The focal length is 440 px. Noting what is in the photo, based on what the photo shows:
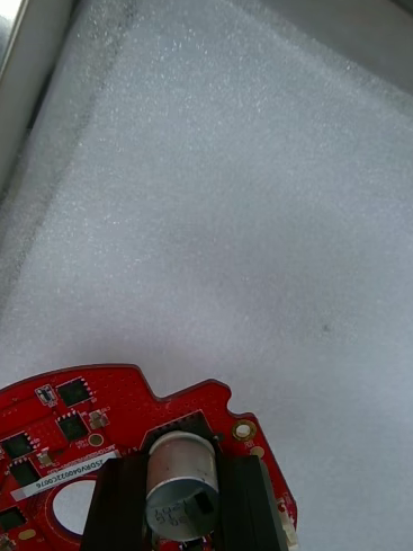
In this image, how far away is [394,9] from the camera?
9.4 centimetres

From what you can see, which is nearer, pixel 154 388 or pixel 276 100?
pixel 276 100

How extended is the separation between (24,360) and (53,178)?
6.1cm

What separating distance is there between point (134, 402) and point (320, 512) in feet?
0.383

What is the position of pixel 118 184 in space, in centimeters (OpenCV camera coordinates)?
(-2.5, -2.6, 12.6)

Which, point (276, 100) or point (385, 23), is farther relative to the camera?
point (276, 100)

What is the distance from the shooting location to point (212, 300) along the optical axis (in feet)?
0.468

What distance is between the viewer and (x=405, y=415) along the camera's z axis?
168 mm

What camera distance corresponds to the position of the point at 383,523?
0.187 metres

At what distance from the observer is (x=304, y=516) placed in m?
0.181

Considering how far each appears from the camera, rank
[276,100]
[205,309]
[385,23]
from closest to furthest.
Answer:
[385,23] < [276,100] < [205,309]

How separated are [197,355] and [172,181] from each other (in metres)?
0.058

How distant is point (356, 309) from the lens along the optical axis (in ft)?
0.490

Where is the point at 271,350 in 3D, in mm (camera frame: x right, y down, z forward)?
(22, 25, 152)

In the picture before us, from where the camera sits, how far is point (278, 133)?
0.414ft

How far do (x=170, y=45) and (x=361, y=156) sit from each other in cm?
6.3

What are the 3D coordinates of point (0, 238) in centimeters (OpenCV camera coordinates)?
(-6.1, -1.1, 12.7)

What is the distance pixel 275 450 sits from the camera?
0.549ft

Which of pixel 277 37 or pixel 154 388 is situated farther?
pixel 154 388

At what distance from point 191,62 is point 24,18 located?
4.6cm

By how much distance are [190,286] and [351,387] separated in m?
0.070

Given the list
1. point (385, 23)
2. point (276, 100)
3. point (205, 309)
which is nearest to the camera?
point (385, 23)

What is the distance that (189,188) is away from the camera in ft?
0.423
